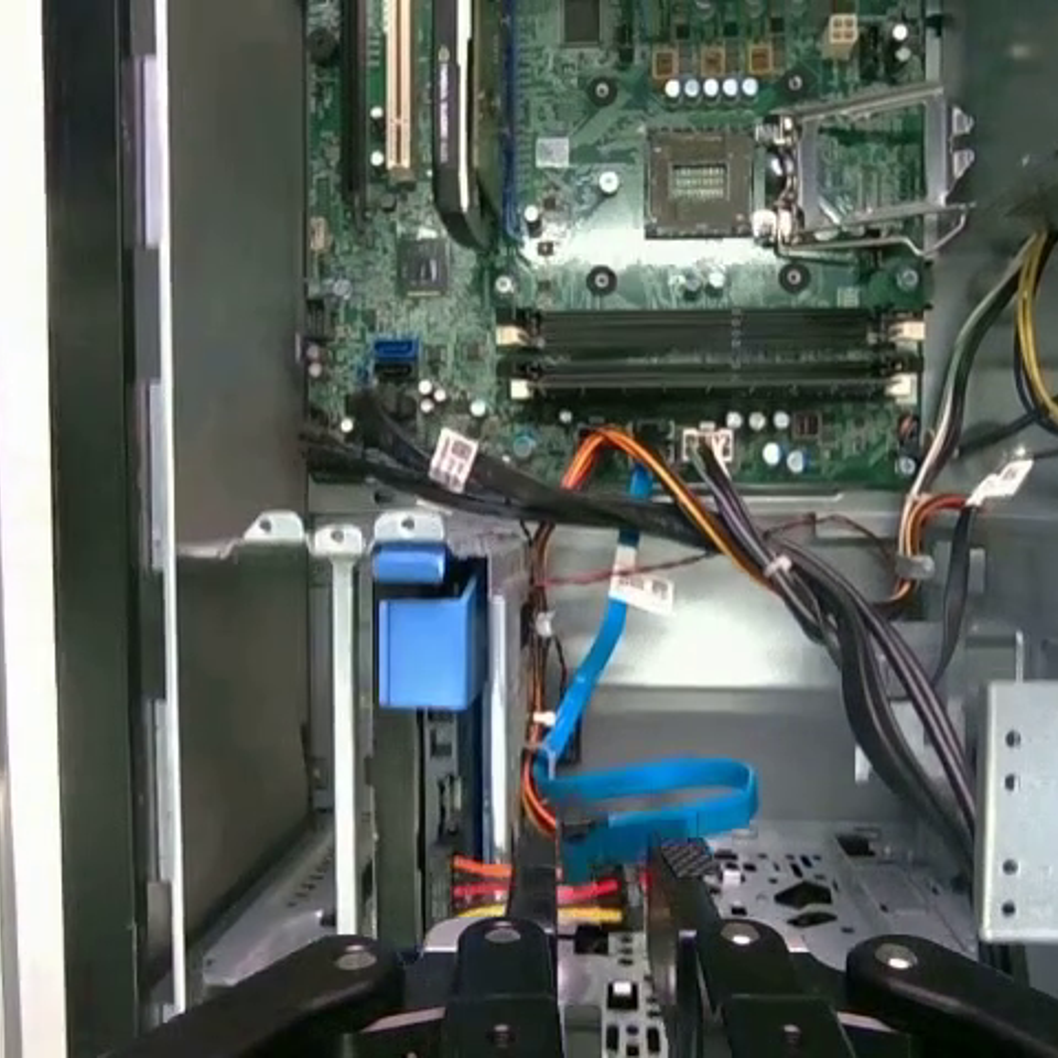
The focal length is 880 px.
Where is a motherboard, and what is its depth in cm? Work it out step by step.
Pixel: (640, 214)
Edges: (309, 243), (929, 243)
Size in the image = 929 − 309 = 620 px
True size ≈ 24.4 cm
Distance from the camera = focal length × true size / size in the image = 880 × 24.4 / 620 = 34.6 cm
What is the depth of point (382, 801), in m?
0.224
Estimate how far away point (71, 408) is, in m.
0.203
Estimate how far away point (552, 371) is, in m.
0.341
